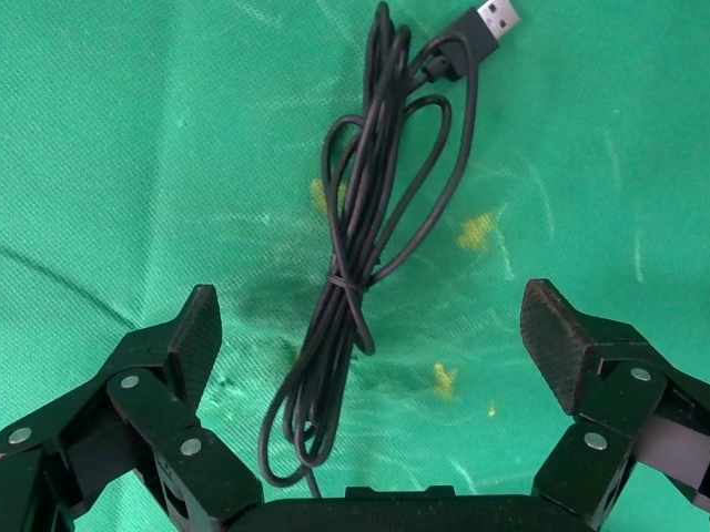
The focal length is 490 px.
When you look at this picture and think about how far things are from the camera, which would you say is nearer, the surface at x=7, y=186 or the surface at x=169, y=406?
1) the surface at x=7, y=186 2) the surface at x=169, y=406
2) the surface at x=169, y=406
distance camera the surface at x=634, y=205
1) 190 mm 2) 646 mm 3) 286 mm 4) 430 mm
1) 190 mm
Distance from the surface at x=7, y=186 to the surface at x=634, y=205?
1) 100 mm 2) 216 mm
2) 216 mm
